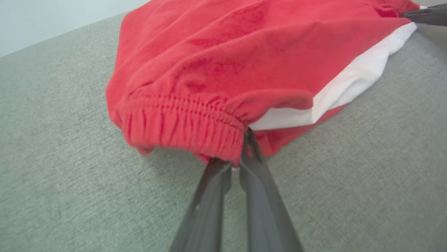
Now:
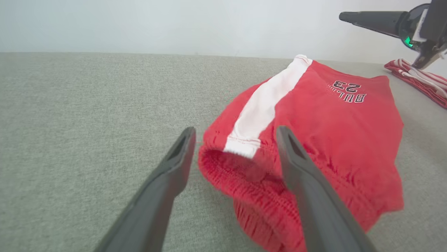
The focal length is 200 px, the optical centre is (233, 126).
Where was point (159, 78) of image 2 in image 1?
[86, 31]
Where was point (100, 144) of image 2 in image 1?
[41, 80]
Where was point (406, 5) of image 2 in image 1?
out of view
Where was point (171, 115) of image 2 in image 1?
[93, 48]
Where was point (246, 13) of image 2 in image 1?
out of view
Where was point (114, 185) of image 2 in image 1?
[52, 96]
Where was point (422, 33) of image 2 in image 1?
out of view
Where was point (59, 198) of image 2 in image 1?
[16, 114]
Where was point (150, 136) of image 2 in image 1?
[77, 63]
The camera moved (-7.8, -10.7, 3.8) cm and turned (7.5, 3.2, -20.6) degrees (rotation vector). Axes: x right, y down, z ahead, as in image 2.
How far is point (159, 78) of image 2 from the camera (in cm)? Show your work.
Match in image 1: (86, 31)
Lens distortion: too large to triangulate
Depth by eye ≈ 24.5 cm
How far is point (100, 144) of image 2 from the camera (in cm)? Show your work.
Match in image 1: (41, 80)
Lens distortion: too large to triangulate
Depth by eye ≈ 15.9 cm
